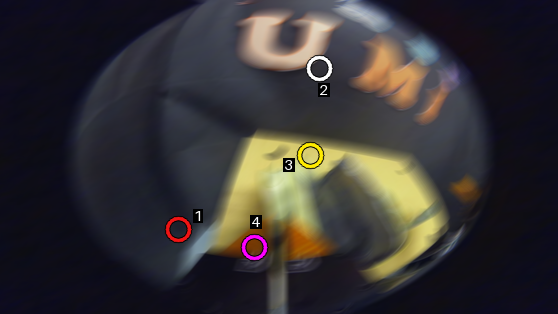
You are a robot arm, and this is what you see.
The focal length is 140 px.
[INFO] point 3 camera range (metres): 0.62
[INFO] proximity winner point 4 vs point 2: point 4
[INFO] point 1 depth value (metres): 0.65
